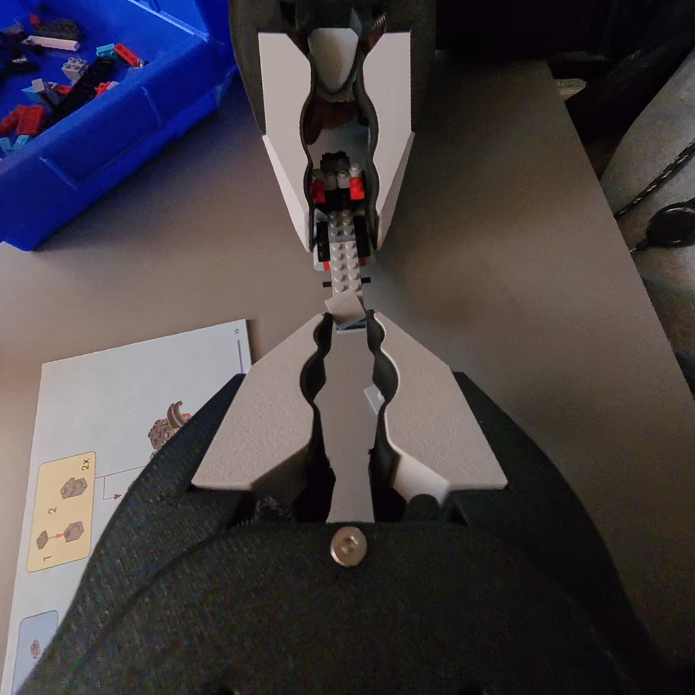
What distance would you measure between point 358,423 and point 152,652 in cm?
13.2

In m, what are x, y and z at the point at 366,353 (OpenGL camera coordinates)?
(0.012, -0.003, -0.182)

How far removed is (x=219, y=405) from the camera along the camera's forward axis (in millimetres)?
84

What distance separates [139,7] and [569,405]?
16.11 inches

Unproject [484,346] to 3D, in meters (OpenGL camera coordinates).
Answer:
(0.084, 0.001, -0.181)

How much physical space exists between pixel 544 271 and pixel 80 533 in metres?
0.310

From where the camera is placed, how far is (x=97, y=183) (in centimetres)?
21.2

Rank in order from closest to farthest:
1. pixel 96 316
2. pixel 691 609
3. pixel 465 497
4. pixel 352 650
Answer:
pixel 352 650 < pixel 465 497 < pixel 691 609 < pixel 96 316

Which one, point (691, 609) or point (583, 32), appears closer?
point (691, 609)

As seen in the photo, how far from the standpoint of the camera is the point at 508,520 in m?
0.058

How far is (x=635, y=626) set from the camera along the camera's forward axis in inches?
1.76

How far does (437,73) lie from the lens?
27.0cm

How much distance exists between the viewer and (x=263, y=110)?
0.152m

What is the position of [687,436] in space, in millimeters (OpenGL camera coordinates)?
(187, -48, -161)

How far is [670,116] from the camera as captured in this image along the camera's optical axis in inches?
8.98

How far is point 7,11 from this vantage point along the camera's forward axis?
0.293 m

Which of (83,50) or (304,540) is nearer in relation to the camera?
(304,540)

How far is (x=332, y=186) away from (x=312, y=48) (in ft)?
0.218

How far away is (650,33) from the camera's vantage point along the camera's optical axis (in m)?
0.246

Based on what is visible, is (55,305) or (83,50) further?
(83,50)

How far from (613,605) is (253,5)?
23.5 centimetres

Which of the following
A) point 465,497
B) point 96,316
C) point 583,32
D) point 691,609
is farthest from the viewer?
point 583,32

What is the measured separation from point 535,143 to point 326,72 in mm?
178
